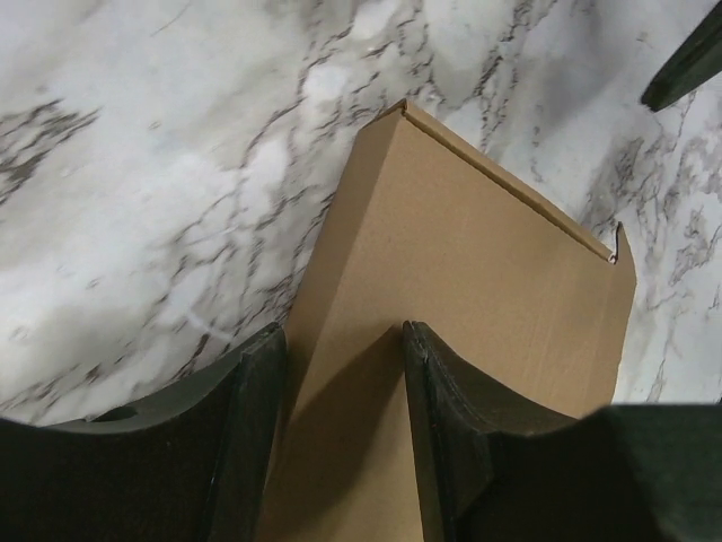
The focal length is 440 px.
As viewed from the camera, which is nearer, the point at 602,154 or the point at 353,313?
the point at 353,313

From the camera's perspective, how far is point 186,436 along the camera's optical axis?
0.067 metres

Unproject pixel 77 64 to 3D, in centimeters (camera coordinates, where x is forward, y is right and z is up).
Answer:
(13.1, -8.6, 6.3)

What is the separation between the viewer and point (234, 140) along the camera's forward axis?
0.505ft

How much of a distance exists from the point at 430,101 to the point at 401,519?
169 mm

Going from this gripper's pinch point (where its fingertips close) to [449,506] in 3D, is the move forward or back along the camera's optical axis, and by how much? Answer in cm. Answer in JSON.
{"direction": "back", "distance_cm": 7.1}

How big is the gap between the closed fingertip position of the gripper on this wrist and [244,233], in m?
0.049

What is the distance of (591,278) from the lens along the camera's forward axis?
0.204 m

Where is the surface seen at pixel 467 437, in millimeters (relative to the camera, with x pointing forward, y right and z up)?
(64, 15, -23)

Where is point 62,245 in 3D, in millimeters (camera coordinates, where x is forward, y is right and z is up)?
(128, -89, 9)

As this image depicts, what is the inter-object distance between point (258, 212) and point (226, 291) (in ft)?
0.099

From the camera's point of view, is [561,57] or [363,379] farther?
[561,57]

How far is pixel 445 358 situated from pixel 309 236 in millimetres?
81

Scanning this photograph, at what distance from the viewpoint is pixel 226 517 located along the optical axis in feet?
0.279

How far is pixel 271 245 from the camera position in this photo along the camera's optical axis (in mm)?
160

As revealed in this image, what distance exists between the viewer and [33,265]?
12.5 cm

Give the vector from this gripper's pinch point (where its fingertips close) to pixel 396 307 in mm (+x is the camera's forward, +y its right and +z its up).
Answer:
(1, 18, 8)

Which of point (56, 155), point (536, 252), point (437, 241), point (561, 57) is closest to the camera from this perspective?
point (56, 155)

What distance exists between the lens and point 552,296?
0.190 meters

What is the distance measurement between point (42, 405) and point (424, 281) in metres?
0.123

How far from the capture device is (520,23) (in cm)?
22.9

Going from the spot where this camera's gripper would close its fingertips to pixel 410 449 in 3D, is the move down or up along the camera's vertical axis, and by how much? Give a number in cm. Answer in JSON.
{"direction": "down", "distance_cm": 4.1}

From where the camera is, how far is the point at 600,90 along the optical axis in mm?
263

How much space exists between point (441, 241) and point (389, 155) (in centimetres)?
3.6

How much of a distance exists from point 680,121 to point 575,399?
0.239 m

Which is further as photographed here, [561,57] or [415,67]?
[561,57]

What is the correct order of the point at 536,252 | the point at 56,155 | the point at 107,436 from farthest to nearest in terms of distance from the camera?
the point at 536,252 → the point at 56,155 → the point at 107,436
